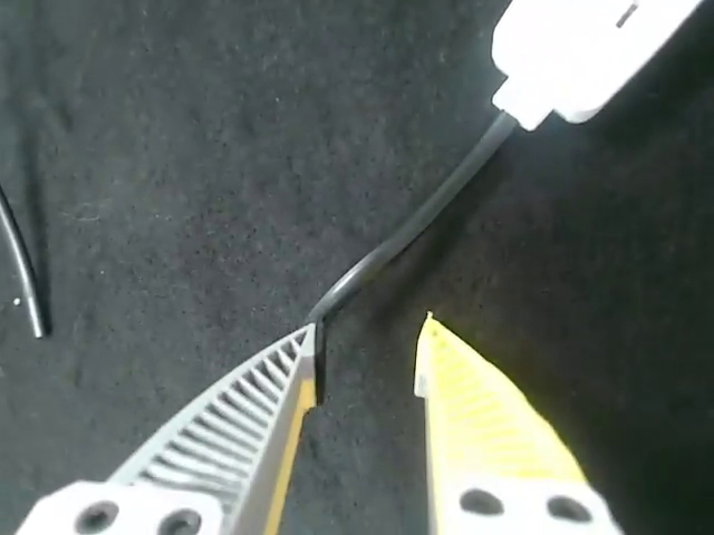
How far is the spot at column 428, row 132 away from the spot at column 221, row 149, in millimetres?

about 52 millimetres

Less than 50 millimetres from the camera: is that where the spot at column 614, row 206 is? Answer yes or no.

no

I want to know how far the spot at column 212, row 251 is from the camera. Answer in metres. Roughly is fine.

about 0.13 metres

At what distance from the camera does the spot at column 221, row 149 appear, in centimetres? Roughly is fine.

about 13 centimetres

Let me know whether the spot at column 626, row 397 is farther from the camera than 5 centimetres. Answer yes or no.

yes

